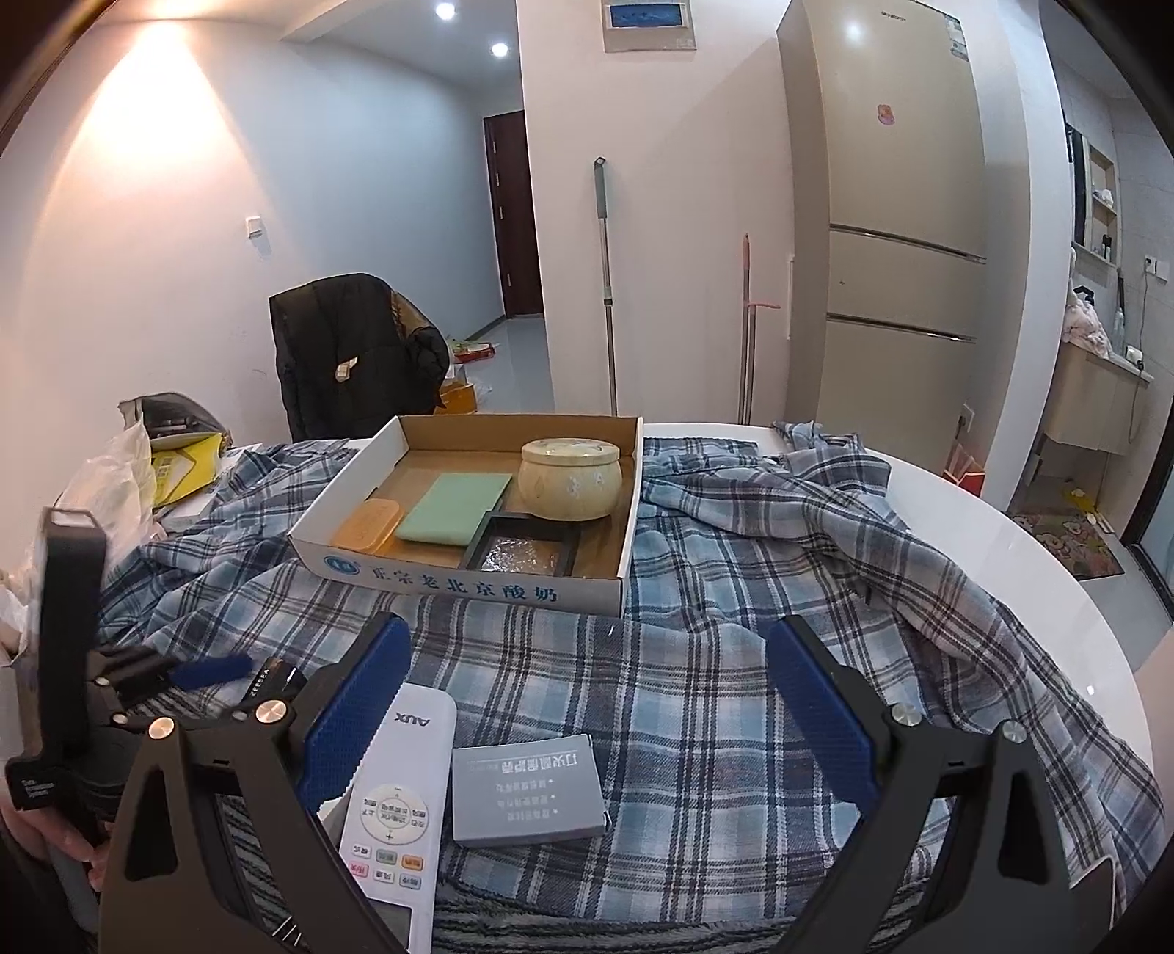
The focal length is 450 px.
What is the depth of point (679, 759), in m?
0.182
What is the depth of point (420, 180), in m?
2.559
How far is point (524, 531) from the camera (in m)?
0.314
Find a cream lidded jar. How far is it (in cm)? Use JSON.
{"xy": [571, 479], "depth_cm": 29.3}
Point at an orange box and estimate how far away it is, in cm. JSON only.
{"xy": [366, 523], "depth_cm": 31.3}
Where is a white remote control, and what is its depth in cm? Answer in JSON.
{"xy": [395, 793], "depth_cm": 14.5}
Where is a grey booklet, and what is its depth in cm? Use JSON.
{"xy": [524, 797], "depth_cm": 15.4}
